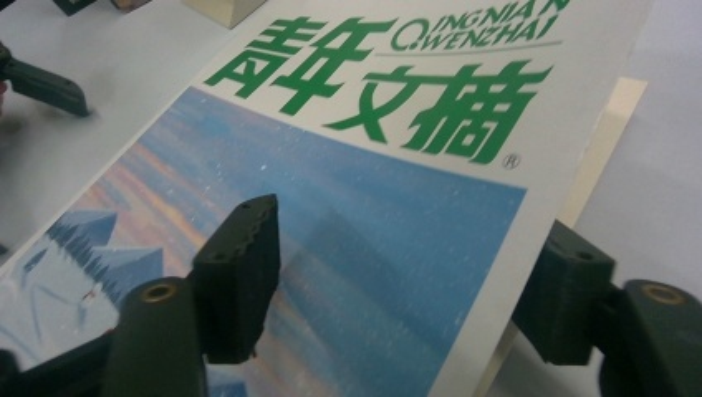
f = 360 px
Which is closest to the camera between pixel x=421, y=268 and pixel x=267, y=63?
pixel x=421, y=268
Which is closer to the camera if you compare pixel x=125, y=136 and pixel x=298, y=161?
pixel x=298, y=161
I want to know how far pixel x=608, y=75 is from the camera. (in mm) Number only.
99
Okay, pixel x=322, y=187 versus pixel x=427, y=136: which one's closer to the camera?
pixel x=427, y=136
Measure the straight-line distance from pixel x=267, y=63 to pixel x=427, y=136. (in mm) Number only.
118
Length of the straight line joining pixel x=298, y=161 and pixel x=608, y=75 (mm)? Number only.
104
